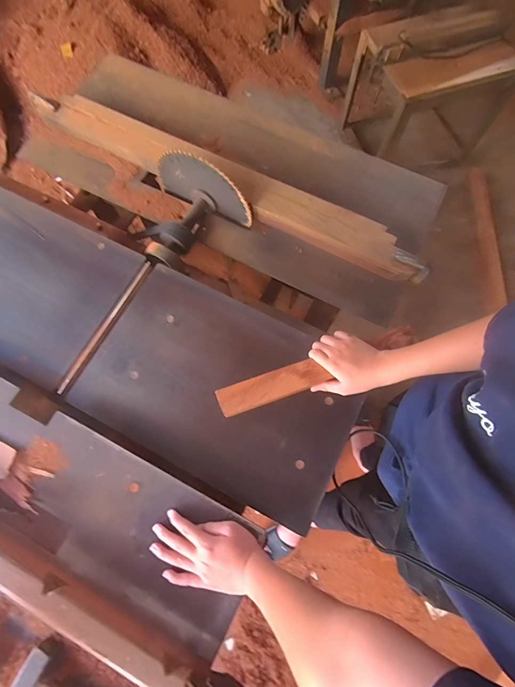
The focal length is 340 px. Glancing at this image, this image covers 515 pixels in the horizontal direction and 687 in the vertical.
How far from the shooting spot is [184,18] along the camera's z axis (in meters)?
1.941

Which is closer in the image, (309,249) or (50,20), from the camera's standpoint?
(309,249)

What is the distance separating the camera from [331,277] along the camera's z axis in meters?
0.734

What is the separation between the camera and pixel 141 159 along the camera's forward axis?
824 millimetres

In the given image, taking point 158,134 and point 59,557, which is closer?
point 59,557

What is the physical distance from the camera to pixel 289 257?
759 millimetres

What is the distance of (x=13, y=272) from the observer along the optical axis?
697 millimetres

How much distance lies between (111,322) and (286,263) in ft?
1.270

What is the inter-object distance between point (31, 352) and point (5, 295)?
14.4cm

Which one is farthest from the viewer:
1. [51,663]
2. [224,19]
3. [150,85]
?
[224,19]

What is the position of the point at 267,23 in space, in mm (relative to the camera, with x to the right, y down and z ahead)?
(59, -1910, 2022)

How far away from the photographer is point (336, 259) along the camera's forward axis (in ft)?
2.438

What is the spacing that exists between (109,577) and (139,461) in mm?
165

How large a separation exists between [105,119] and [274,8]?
1.428 metres

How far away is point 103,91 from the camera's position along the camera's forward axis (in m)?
0.957

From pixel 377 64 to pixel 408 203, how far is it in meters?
0.893

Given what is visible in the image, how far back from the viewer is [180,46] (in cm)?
180.1

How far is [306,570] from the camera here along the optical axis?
1.177 meters

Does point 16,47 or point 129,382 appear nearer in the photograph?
point 129,382

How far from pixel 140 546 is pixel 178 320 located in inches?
15.17

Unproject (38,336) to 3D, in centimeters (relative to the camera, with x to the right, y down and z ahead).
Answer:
(-42.0, -1.3, 65.0)

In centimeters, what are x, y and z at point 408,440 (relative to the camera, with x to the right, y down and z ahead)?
(24.2, 15.6, 54.2)

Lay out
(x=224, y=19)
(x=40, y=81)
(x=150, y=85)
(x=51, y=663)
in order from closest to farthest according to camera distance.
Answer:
(x=51, y=663)
(x=150, y=85)
(x=40, y=81)
(x=224, y=19)
